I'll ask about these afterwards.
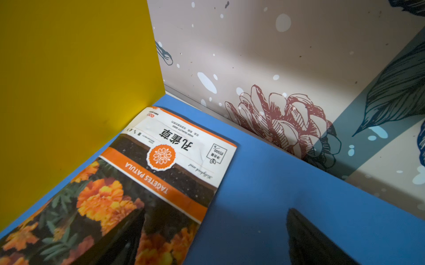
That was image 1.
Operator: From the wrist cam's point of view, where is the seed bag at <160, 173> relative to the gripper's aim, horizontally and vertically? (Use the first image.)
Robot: Getting the TCP in line with the seed bag at <160, 173> takes 4.4 centimetres to the left and 0.3 centimetres up.
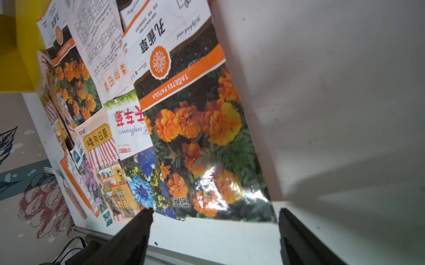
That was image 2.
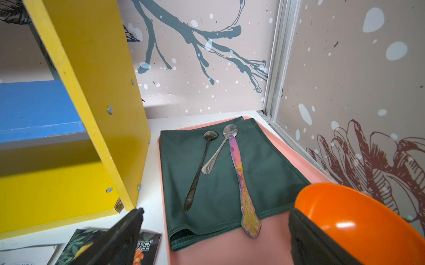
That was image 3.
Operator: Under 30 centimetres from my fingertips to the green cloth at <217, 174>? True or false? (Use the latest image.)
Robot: True
